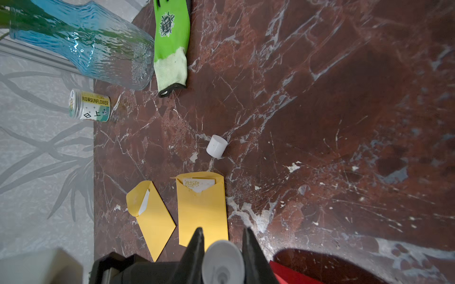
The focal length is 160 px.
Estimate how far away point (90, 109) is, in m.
0.474
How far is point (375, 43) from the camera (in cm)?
13.9
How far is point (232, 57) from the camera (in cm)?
23.1
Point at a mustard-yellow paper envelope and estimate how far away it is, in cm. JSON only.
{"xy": [155, 222], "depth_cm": 33.1}
